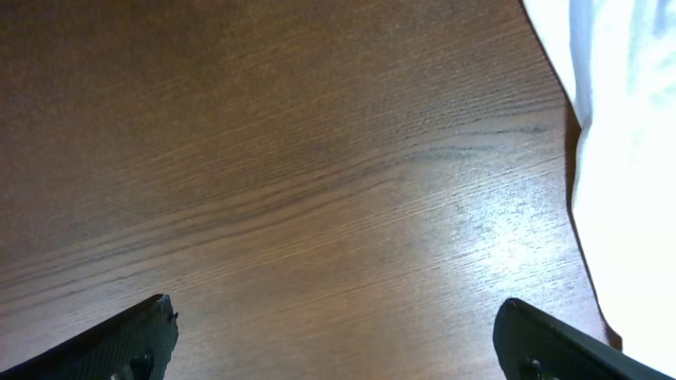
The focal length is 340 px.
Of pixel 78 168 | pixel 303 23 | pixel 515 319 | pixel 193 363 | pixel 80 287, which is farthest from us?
pixel 193 363

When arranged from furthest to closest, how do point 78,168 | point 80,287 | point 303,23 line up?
point 80,287, point 78,168, point 303,23

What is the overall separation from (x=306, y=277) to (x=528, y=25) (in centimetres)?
21.5

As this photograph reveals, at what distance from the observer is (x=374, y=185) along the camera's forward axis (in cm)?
22.9

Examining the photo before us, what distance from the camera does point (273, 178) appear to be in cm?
22.5

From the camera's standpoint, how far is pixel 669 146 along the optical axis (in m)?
0.22

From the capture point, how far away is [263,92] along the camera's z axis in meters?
0.20

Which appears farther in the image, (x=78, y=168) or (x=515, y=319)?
(x=78, y=168)

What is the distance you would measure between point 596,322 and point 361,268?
20.4 centimetres

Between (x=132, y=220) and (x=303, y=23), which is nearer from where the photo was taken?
(x=303, y=23)

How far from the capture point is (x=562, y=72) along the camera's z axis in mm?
205

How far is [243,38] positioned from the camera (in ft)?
0.64

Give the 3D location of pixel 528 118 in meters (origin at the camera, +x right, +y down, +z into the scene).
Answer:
(0.123, -0.044, 0.216)

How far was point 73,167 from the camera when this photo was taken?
21.8 cm

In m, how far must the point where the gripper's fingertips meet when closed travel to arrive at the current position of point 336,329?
0.19

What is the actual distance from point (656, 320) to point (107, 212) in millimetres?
425

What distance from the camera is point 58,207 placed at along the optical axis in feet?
0.74

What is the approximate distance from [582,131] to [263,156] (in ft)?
0.67

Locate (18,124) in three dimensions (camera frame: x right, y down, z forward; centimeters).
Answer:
(-19.3, -3.9, 20.7)

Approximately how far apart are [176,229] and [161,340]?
0.528ft

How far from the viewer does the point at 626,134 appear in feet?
0.71

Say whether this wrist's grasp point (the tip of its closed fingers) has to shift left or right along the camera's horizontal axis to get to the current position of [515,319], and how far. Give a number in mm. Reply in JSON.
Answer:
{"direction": "right", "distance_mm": 46}

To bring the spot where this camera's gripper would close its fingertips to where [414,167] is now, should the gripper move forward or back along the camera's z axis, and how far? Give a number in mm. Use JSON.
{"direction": "forward", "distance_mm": 130}

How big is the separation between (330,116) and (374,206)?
6.8 centimetres

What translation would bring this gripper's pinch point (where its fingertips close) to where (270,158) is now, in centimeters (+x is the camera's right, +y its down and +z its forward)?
(-4.1, -5.4, 12.5)

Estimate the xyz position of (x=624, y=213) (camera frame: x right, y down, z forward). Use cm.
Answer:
(20.4, 1.8, 23.8)
